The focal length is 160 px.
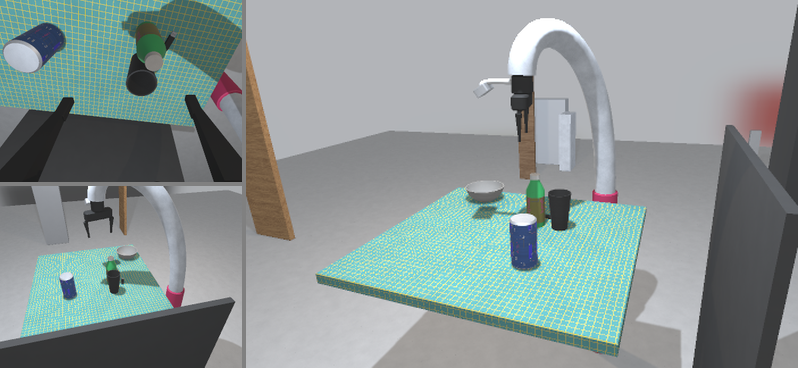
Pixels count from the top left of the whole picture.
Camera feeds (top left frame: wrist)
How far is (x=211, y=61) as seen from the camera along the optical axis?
0.416 meters

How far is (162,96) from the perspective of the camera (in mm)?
499

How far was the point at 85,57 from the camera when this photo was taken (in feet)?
1.435

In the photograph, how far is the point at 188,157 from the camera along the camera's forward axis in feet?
6.110

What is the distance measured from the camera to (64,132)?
753mm

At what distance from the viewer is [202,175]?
208.9cm

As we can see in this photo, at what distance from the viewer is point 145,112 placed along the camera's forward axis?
1.783 ft

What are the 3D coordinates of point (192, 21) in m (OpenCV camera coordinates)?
(0.173, -0.166, 0.358)

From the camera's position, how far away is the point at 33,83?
0.499m

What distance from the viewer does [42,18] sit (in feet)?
1.263
